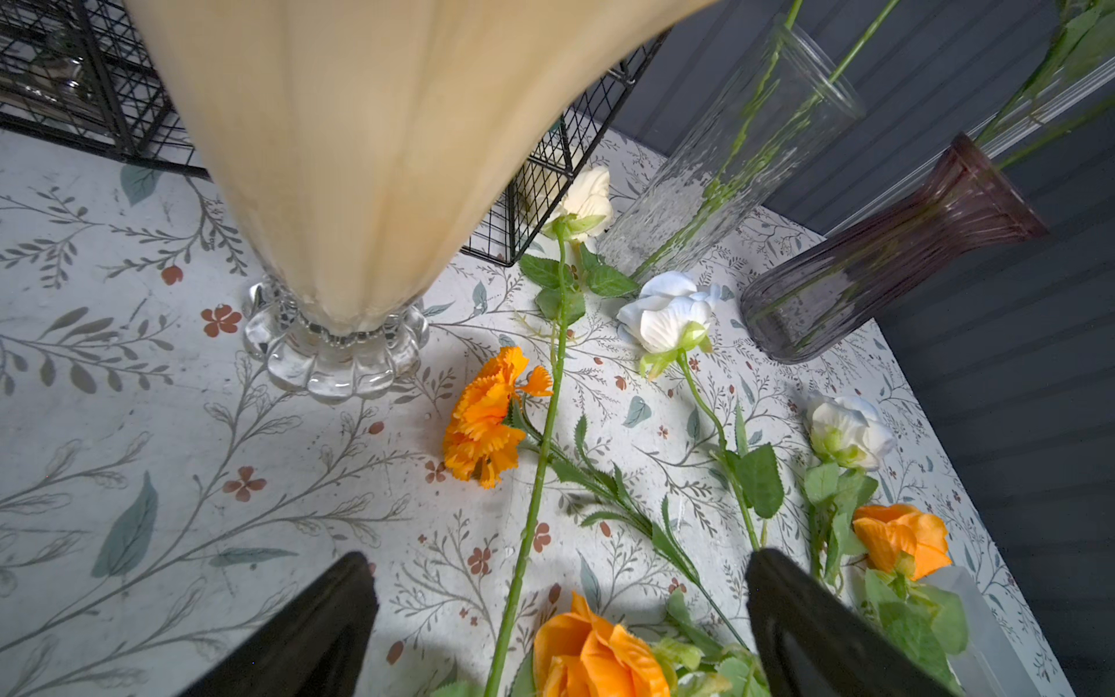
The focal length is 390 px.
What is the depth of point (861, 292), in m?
0.37
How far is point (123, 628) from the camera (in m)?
0.14
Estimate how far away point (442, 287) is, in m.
0.27
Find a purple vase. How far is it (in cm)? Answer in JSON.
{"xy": [810, 301], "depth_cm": 39.5}
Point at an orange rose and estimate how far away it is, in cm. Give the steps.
Position in the image: (590, 659)
Opposite edges: (533, 644), (647, 644)
Apparent span = 647 - 533 = 114 px
Actual span ≈ 5.4 cm
Distance from the camera = focal length * actual span / apparent span = 390 * 5.4 / 114 = 18.5 cm
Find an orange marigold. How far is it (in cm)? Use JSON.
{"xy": [482, 441], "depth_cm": 20.2}
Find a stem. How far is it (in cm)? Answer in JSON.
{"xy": [559, 364], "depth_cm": 27.1}
